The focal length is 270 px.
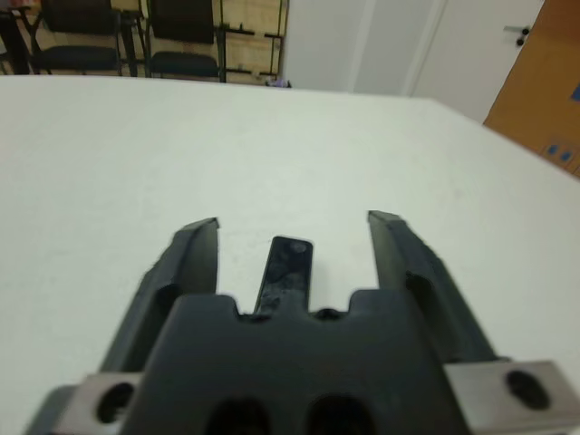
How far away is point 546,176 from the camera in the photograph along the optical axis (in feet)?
1.278

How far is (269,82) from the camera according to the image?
229.7 cm

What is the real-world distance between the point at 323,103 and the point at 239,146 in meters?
0.258

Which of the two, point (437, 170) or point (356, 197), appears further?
point (437, 170)

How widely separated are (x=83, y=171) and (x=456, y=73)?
8.183ft

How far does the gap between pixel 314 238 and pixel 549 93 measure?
6.156 ft

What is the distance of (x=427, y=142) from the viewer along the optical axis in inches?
16.69

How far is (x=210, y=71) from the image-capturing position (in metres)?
1.791

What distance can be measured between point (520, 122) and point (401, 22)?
1.294m

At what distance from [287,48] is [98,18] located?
1.295 metres

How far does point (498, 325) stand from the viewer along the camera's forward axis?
0.168m

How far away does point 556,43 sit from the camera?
4.273 feet

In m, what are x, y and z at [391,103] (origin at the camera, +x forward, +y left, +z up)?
(0.578, -0.199, 0.277)

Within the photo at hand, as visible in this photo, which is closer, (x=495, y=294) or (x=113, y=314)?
(x=113, y=314)

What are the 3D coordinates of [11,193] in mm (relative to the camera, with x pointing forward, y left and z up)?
(196, 217, 29)

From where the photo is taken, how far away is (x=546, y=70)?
1.364 meters

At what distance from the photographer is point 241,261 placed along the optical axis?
0.177 m

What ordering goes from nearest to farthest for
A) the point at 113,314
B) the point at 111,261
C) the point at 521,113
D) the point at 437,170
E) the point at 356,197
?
the point at 113,314 → the point at 111,261 → the point at 356,197 → the point at 437,170 → the point at 521,113

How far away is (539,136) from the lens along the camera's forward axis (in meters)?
1.419

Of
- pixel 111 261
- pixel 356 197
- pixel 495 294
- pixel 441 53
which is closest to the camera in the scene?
pixel 111 261

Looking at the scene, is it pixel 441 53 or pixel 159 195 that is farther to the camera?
pixel 441 53

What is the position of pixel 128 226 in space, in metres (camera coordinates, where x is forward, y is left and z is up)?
(0.186, 0.119, 0.004)

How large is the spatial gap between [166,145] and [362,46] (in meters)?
2.473
